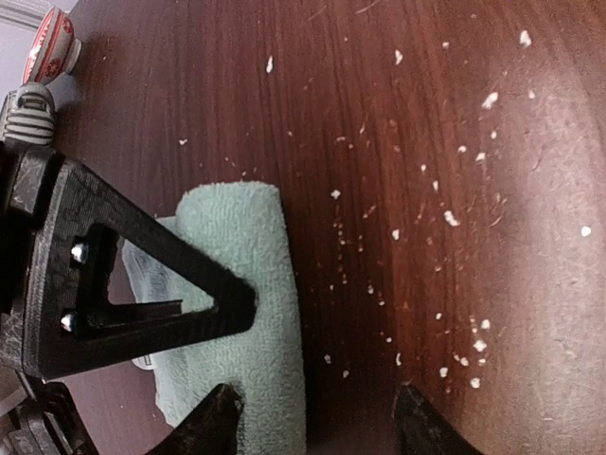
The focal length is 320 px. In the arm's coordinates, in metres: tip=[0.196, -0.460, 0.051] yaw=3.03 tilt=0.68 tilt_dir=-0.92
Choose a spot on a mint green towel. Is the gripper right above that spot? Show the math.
Mint green towel: at (273, 303)
Spot straight below the gripper: (354, 370)
Gap right in the picture ≈ -0.022 m
Gap up in the picture ≈ 0.030 m
Picture right, in the arm's axes = (cos(yaw), sin(yaw)) = (cos(3.03), sin(3.03)) = (-0.994, 0.111)
Picture up, in the arm's axes = (-sin(yaw), cos(yaw)) = (-0.111, -0.994)
Move = gap right × picture right + gap up × picture up = -0.022 × (-0.994, 0.111) + 0.030 × (-0.111, -0.994) = (0.019, -0.032) m
New position = tip + move = (0.196, -0.460) + (0.019, -0.032) = (0.215, -0.492) m
Distance to move = √(0.019² + (-0.032)²) = 0.037 m
Lined up (within 0.02 m)? 0.037 ≥ 0.02, so no
